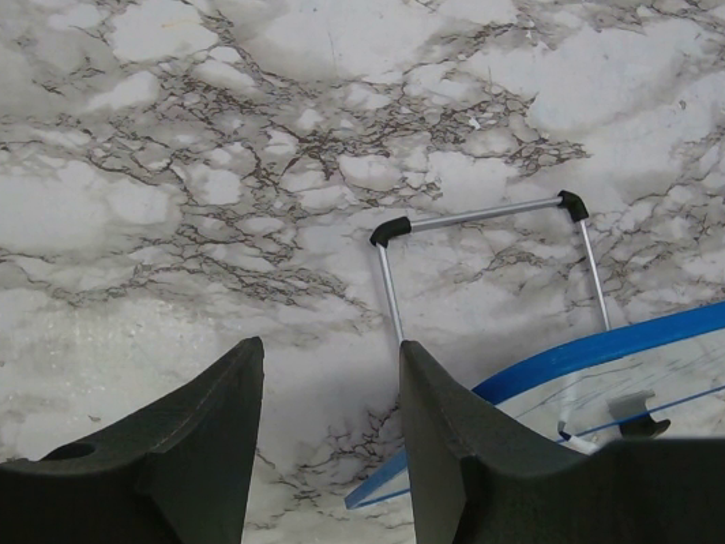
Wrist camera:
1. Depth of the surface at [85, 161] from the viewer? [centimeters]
28.4 cm
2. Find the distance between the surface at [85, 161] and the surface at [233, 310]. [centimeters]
11.2 cm
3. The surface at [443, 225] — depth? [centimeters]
33.7 cm
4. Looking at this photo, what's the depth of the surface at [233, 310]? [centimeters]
29.3 cm
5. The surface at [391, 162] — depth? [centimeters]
33.5 cm
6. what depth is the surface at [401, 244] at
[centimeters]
32.8 cm
